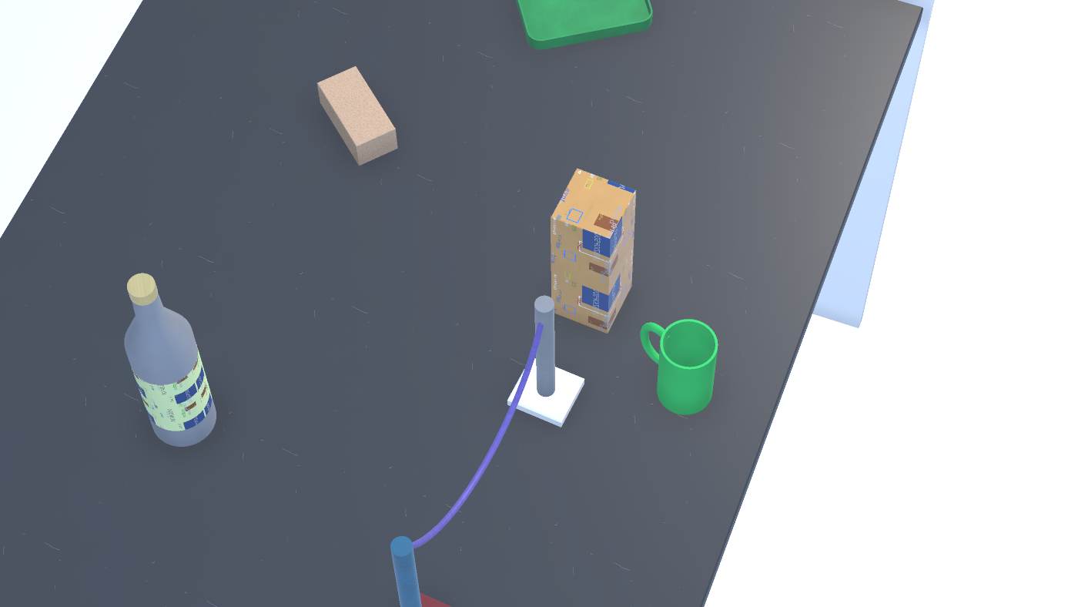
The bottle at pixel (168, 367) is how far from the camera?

240 centimetres.

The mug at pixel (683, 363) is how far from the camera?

259 centimetres.

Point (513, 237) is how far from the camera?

270 centimetres.

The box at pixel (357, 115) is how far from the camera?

274 centimetres.

